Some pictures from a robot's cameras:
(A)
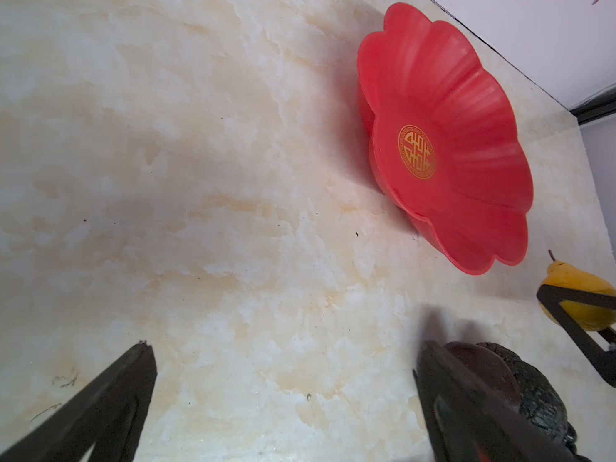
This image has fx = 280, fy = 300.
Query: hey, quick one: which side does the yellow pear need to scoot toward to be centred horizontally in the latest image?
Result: left
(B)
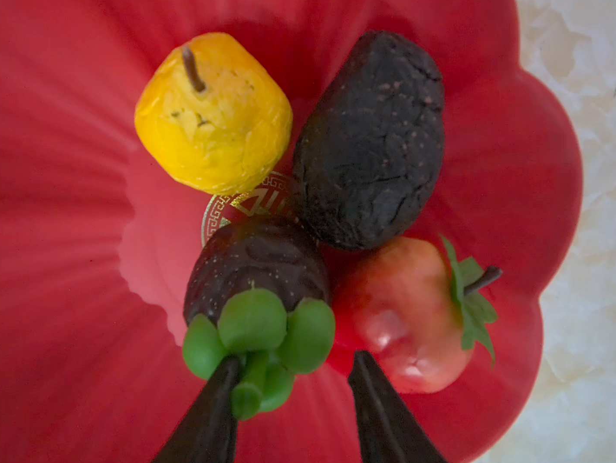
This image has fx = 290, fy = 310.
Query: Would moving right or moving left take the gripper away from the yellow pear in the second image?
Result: right
